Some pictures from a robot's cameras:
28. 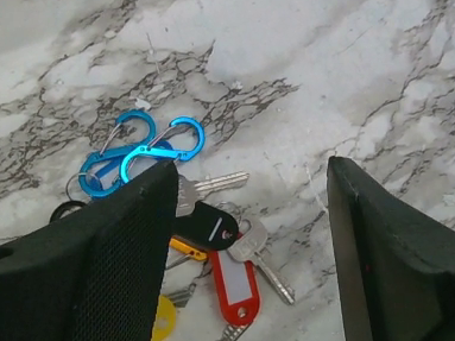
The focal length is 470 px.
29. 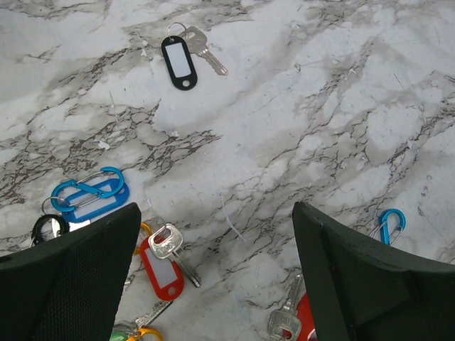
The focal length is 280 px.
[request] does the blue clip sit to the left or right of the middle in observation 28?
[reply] left
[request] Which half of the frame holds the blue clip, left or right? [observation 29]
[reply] right
